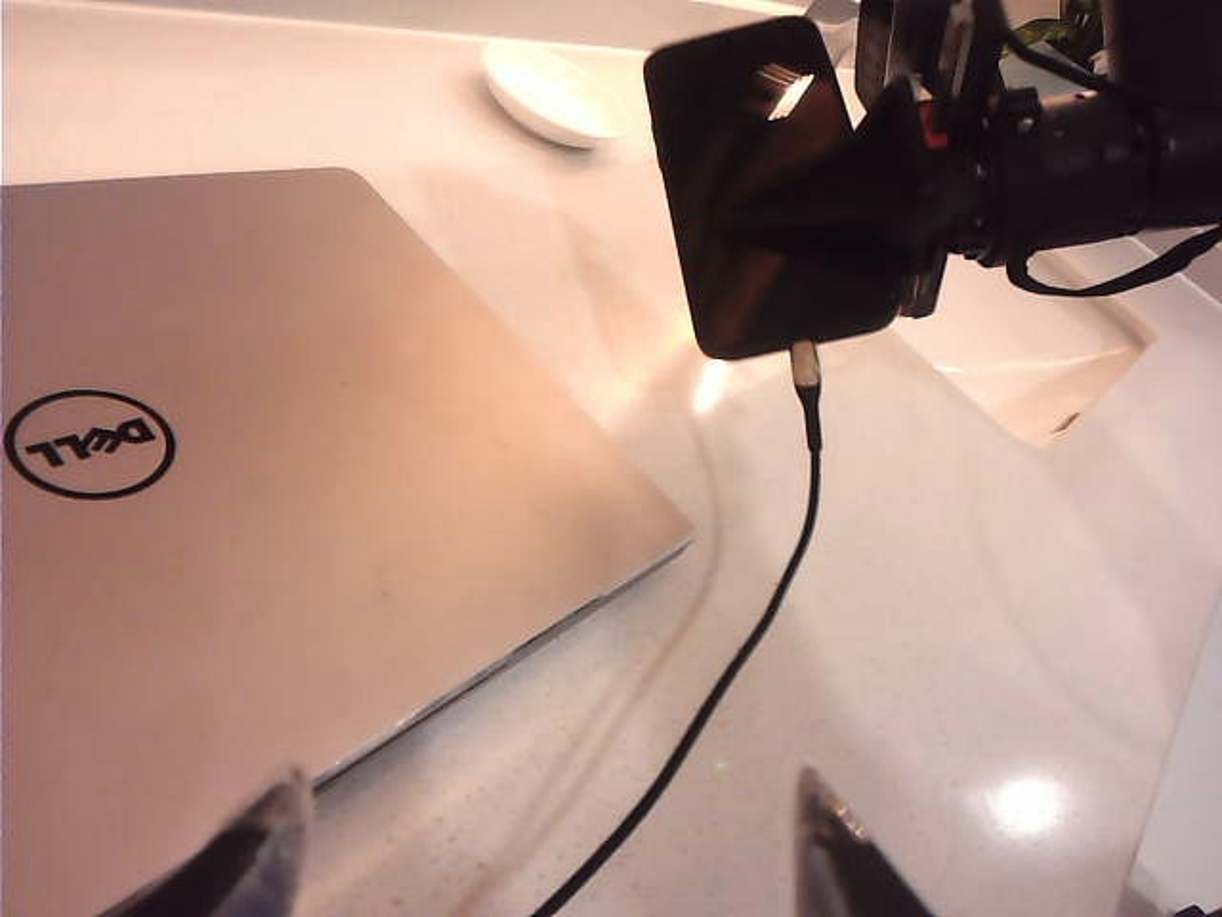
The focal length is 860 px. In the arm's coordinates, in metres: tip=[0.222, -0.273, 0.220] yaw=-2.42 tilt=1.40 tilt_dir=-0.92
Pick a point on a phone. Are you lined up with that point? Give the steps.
Phone: at (720, 144)
Spot straight below the gripper: below the image
Gap right in the image: about 0.051 m
Gap up in the image: about 0.299 m
Image right, in the arm's axes = (cos(yaw), sin(yaw)) = (cos(-2.42), sin(-2.42)) = (-0.751, -0.661)
Image up, in the arm's axes = (-sin(yaw), cos(yaw)) = (0.661, -0.751)
Move = gap right * image right + gap up * image up = 0.051 * (-0.751, -0.661) + 0.299 * (0.661, -0.751) = (0.159, -0.258) m
New position = tip + move = (0.222, -0.273) + (0.159, -0.258) = (0.381, -0.531) m
Length of the move = sqrt(0.159^2 + (-0.258)^2) = 0.303 m
Lined up (within 0.02 m)? 0.303 >= 0.02, so no
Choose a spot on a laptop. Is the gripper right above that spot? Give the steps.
Laptop: at (231, 480)
Spot straight below the gripper: below the image
Gap right in the image: about -0.069 m
Gap up in the image: about 0.141 m
Image right, in the arm's axes = (cos(yaw), sin(yaw)) = (cos(-2.42), sin(-2.42)) = (-0.751, -0.661)
Image up, in the arm's axes = (-sin(yaw), cos(yaw)) = (0.661, -0.751)
Move = gap right * image right + gap up * image up = -0.069 * (-0.751, -0.661) + 0.141 * (0.661, -0.751) = (0.145, -0.060) m
New position = tip + move = (0.222, -0.273) + (0.145, -0.060) = (0.367, -0.333) m
Length of the move = sqrt(0.145^2 + (-0.060)^2) = 0.157 m
Lined up (within 0.02 m)? 0.157 >= 0.02, so no
